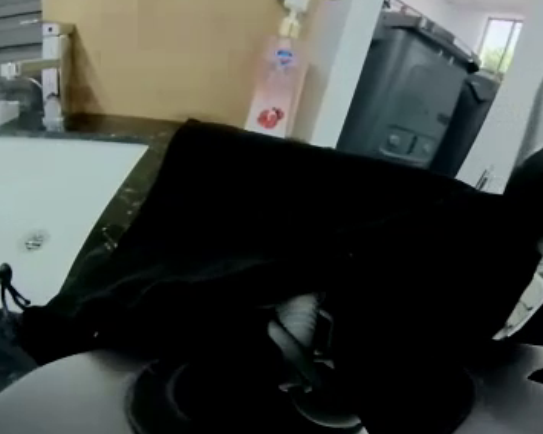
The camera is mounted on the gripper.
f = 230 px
From the viewpoint of this photo, the spot at pixel <481, 78> is 32 inches away.
The segment joining the spot at pixel <187, 110> and the spot at pixel <349, 12> has a length of 21 inches.
As far as I can tell, the spot at pixel <144, 43> is 12 inches from the camera.
The vector from the spot at pixel <410, 20> to the spot at pixel <144, 43> has a length of 34 inches.
Taking depth into account, the spot at pixel <413, 155> and the spot at pixel <481, 78> are 26 inches apart.
In camera coordinates, the spot at pixel <187, 110> has a depth of 16 inches.
The spot at pixel <349, 12> is at a depth of 19 inches.
